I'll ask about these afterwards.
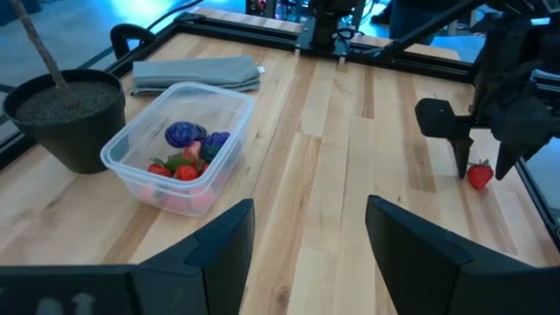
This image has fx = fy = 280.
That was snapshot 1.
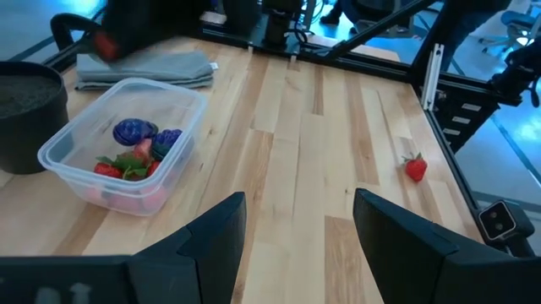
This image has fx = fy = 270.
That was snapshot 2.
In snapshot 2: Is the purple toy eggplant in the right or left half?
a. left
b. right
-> a. left
